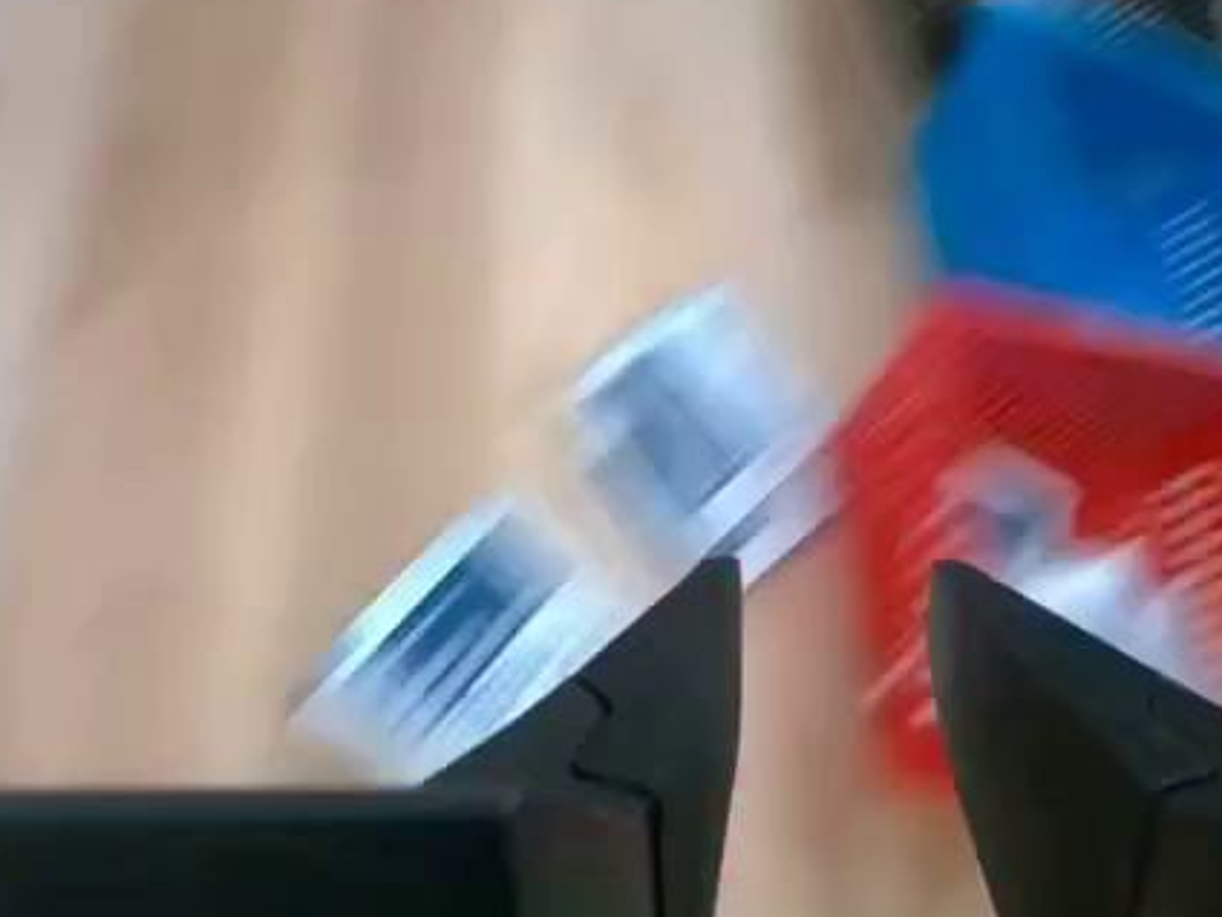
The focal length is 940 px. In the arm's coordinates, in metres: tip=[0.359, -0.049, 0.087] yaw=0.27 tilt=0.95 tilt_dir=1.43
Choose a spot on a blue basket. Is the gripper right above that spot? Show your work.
Blue basket: at (1113, 177)
Where the gripper would land: (559, 732)
Error right in the image ≈ 0.195 m
Error up in the image ≈ 0.222 m
Image right, in the arm's axes = (cos(yaw), sin(yaw)) = (cos(0.27), sin(0.27)) = (0.964, 0.267)
Image up, in the arm's axes = (-sin(yaw), cos(yaw)) = (-0.267, 0.964)
Move = error right × image right + error up × image up = 0.195 × (0.964, 0.267) + 0.222 × (-0.267, 0.964) = (0.129, 0.266) m
New position = tip + move = (0.359, -0.049) + (0.129, 0.266) = (0.488, 0.217) m
Length of the move = √(0.129² + 0.266²) = 0.296 m
Lined up (within 0.02 m)? 0.296 ≥ 0.02, so no
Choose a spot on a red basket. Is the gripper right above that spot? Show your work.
Red basket: at (1191, 433)
Where the gripper would land: (559, 732)
Error right in the image ≈ 0.184 m
Error up in the image ≈ 0.100 m
Image right, in the arm's axes = (cos(yaw), sin(yaw)) = (cos(0.27), sin(0.27)) = (0.964, 0.267)
Image up, in the arm's axes = (-sin(yaw), cos(yaw)) = (-0.267, 0.964)
Move = error right × image right + error up × image up = 0.184 × (0.964, 0.267) + 0.100 × (-0.267, 0.964) = (0.151, 0.146) m
New position = tip + move = (0.359, -0.049) + (0.151, 0.146) = (0.510, 0.097) m
Length of the move = √(0.151² + 0.146²) = 0.210 m
Lined up (within 0.02 m)? 0.210 ≥ 0.02, so no
